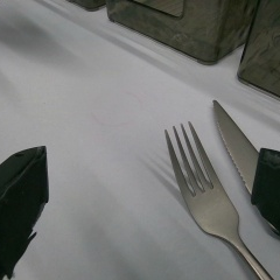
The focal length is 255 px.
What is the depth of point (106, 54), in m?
0.248
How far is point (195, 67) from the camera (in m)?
0.221
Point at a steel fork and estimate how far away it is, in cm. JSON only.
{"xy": [204, 192], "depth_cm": 14.0}
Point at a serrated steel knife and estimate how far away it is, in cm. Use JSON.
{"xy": [235, 145], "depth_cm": 15.9}
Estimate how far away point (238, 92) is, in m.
0.194
